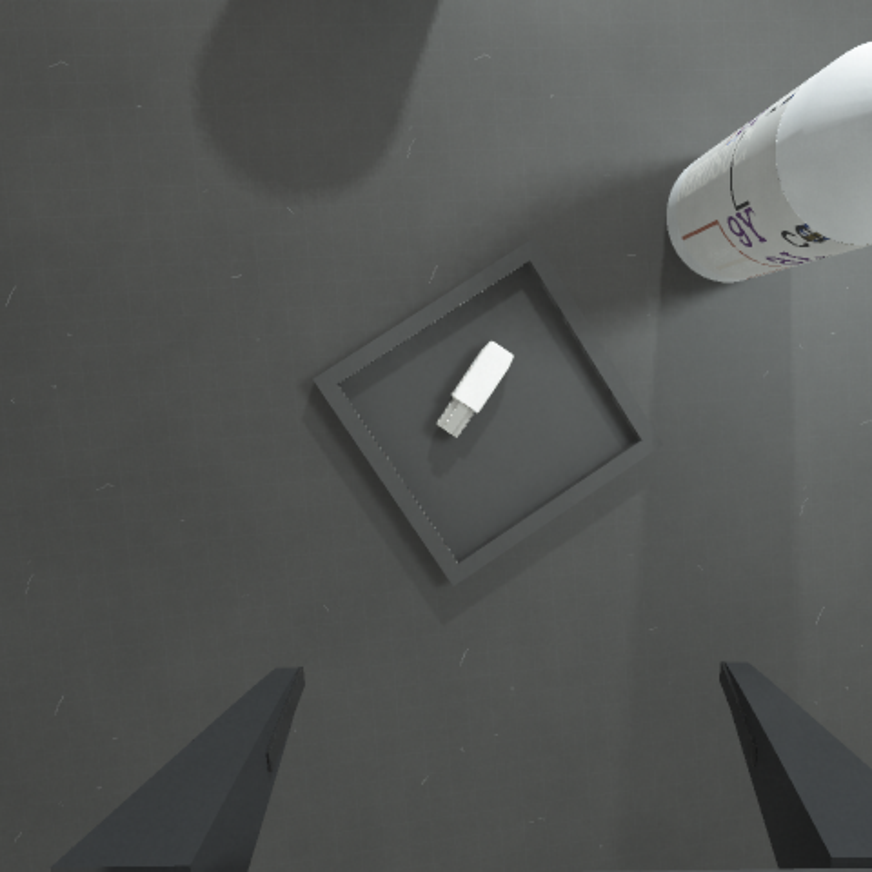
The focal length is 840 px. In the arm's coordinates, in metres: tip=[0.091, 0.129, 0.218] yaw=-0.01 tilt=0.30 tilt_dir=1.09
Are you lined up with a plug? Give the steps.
Plug: at (475, 387)
Where the gripper would land: (442, 497)
Error right in the picture ≈ 0.015 m
Error up in the picture ≈ 0.053 m
Picture right, in the arm's axes = (cos(yaw), sin(yaw)) = (cos(-0.01), sin(-0.01)) = (1.000, -0.010)
Picture up, in the arm's axes = (-sin(yaw), cos(yaw)) = (0.010, 1.000)
Move = error right · picture right + error up · picture up = 0.015 · (1.000, -0.010) + 0.053 · (0.010, 1.000) = (0.016, 0.053) m
New position = tip + move = (0.091, 0.129) + (0.016, 0.053) = (0.107, 0.182) m
Distance to move = √(0.016² + 0.053²) = 0.055 m
Lined up (within 0.02 m)? 0.055 ≥ 0.02, so no
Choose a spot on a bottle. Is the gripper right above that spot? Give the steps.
Bottle: at (867, 149)
Where the gripper would land: (442, 497)
Error right in the picture ≈ 0.124 m
Error up in the picture ≈ 0.127 m
Picture right, in the arm's axes = (cos(yaw), sin(yaw)) = (cos(-0.01), sin(-0.01)) = (1.000, -0.010)
Picture up, in the arm's axes = (-sin(yaw), cos(yaw)) = (0.010, 1.000)
Move = error right · picture right + error up · picture up = 0.124 · (1.000, -0.010) + 0.127 · (0.010, 1.000) = (0.125, 0.126) m
New position = tip + move = (0.091, 0.129) + (0.125, 0.126) = (0.216, 0.255) m
Distance to move = √(0.125² + 0.126²) = 0.177 m
Lined up (within 0.02 m)? 0.177 ≥ 0.02, so no
